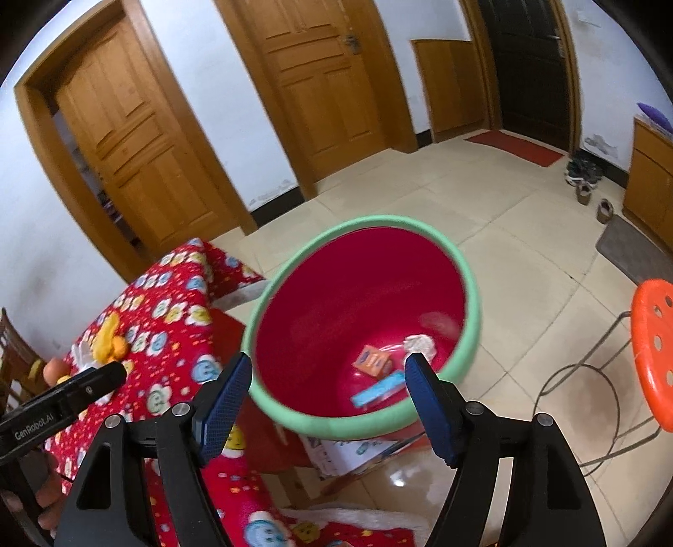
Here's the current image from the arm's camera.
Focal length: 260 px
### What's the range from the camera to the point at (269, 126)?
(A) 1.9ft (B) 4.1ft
(B)

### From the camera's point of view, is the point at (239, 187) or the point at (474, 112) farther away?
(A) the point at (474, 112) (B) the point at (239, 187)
(A)

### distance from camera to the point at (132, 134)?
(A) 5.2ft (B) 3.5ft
(B)

